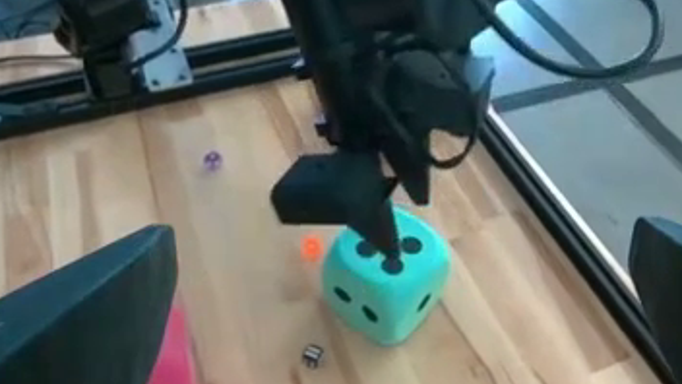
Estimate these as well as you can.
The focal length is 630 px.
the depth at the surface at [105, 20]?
60.8 cm

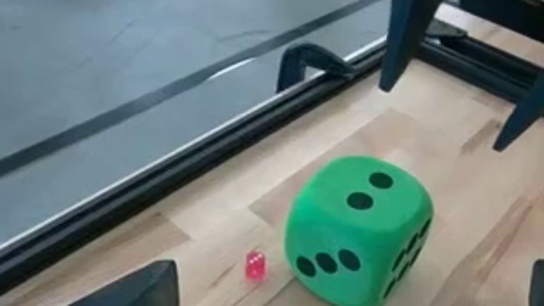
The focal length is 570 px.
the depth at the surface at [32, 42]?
233.8 cm

